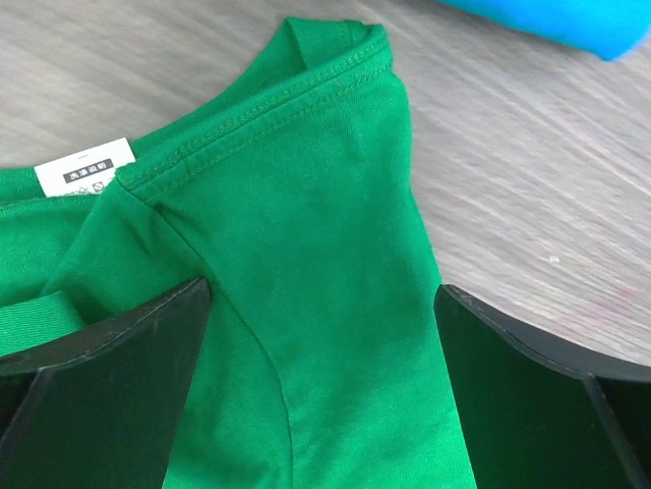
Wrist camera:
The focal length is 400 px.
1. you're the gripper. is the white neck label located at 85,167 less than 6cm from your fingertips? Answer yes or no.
No.
